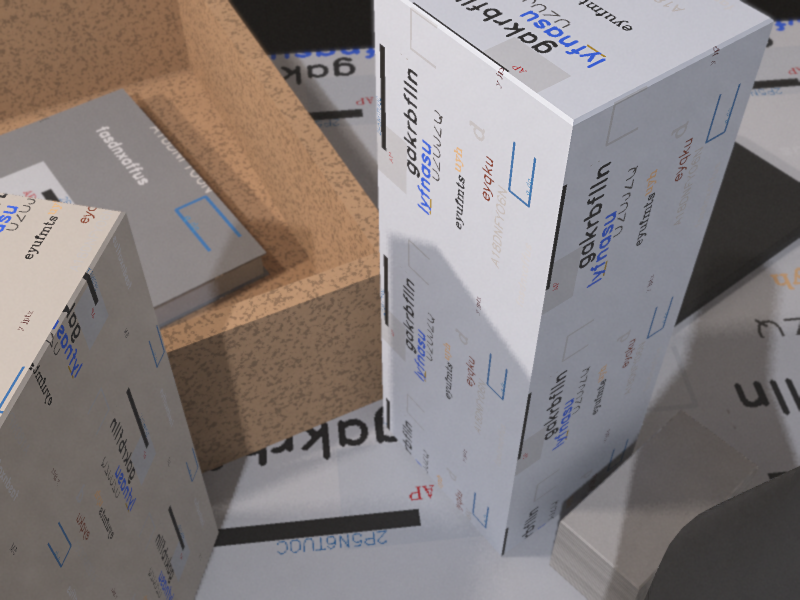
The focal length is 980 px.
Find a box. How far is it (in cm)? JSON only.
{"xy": [543, 229], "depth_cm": 23.3}
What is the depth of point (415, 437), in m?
0.368
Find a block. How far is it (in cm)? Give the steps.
Pixel: (646, 509)
Edge pixels: (575, 588), (718, 437)
Span in pixels = √((718 - 575)² + (588 - 437)²) = 208 px
Physical span ≈ 7.4 cm
Distance from the camera = focal length · physical span / span in pixels = 980 · 7.4 / 208 = 34.9 cm
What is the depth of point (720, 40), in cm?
22.5
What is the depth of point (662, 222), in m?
0.263
